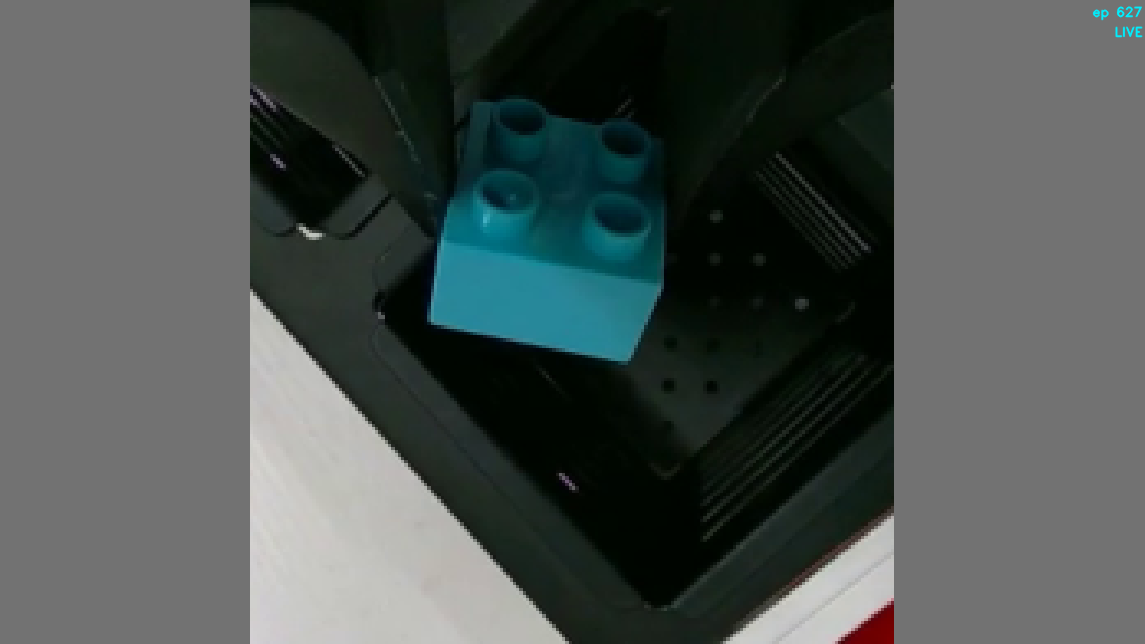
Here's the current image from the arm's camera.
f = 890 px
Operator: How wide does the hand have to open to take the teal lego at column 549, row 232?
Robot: about 31 mm
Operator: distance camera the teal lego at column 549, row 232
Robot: about 124 mm
